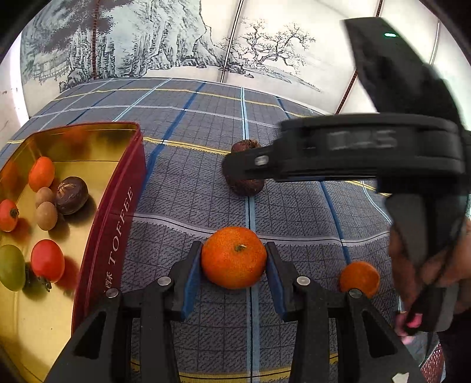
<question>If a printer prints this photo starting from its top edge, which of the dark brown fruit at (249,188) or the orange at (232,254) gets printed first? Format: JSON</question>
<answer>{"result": "the dark brown fruit"}</answer>
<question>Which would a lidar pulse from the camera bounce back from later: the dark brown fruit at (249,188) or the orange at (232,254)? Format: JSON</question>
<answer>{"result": "the dark brown fruit"}</answer>
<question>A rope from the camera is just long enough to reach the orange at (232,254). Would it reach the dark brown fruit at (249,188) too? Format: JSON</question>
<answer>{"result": "no"}</answer>
